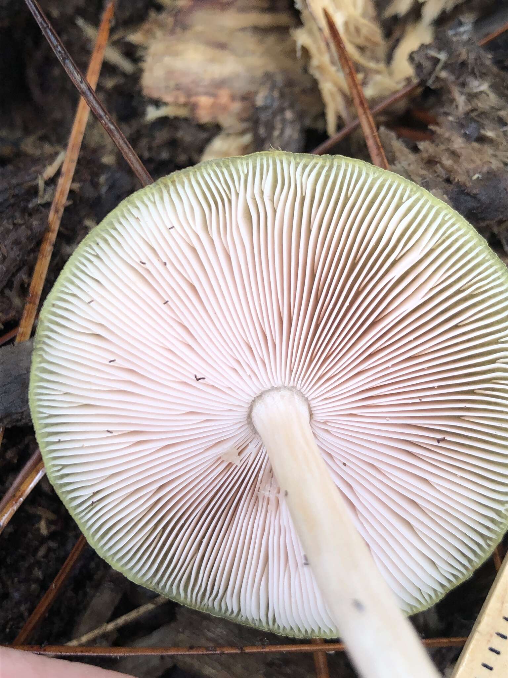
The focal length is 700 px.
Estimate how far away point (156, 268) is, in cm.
6.5
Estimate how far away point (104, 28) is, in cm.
8.9
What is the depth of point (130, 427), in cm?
7.2
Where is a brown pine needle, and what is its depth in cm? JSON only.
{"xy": [205, 650], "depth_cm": 8.3}
